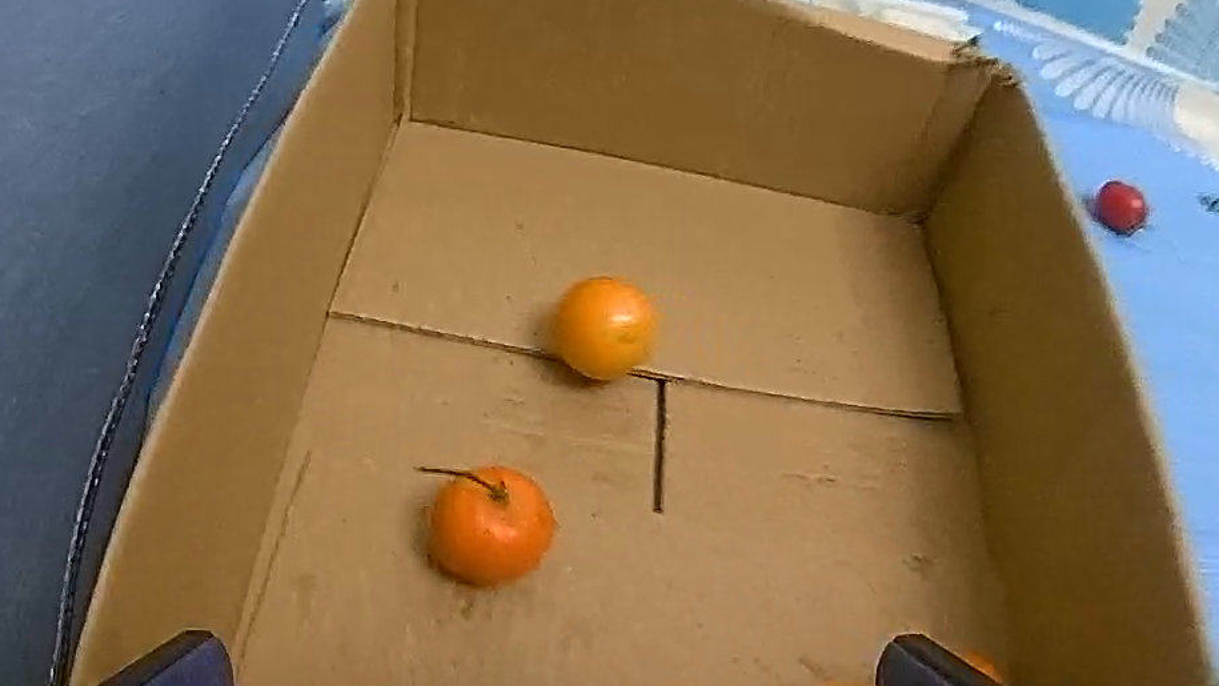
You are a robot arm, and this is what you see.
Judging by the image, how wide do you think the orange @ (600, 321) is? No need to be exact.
4 centimeters
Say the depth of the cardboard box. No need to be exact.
39 centimeters
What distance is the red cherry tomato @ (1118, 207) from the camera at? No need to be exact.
53 centimeters
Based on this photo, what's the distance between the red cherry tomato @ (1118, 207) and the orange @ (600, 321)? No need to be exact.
37 centimeters
